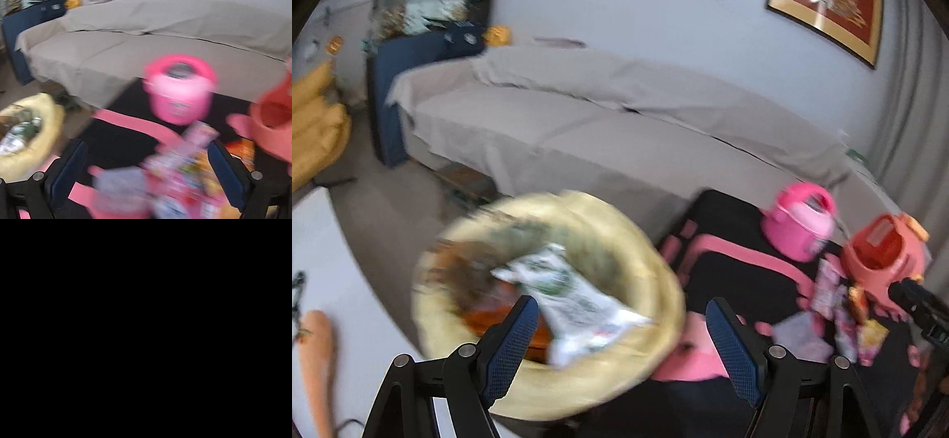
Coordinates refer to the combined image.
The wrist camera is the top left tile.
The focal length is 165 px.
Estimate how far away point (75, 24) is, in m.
1.615
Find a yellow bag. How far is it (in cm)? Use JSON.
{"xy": [22, 150], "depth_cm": 23.4}
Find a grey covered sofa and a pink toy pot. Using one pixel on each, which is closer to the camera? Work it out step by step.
Grey covered sofa: at (161, 40), depth: about 98.2 cm
Pink toy pot: at (179, 93), depth: about 25.4 cm
Compare the depths: 25.4 < 98.2
Closer to the camera: pink toy pot
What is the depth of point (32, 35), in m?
1.358
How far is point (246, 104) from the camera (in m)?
0.317
